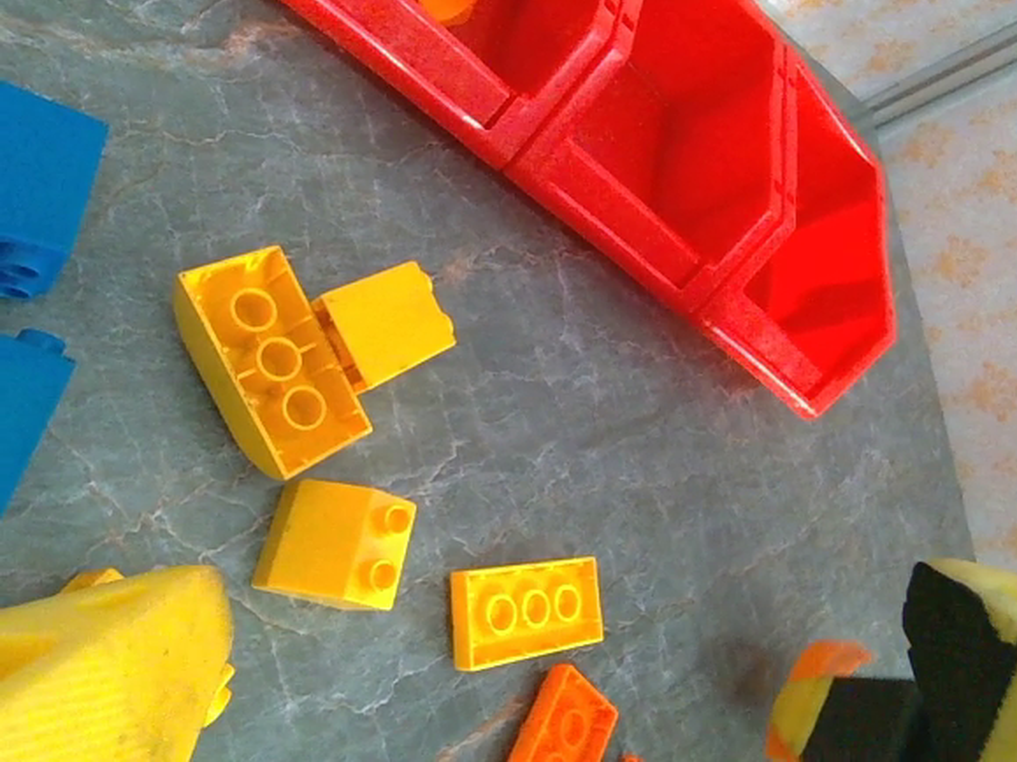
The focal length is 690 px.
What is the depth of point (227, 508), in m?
0.201
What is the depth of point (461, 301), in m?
0.283
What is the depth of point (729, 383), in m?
0.405
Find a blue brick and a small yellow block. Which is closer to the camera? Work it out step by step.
Blue brick: at (53, 143), depth ~ 16.7 cm
Small yellow block: at (338, 541), depth ~ 19.6 cm
Compare the depths: 16.7 < 19.6
Closer: blue brick
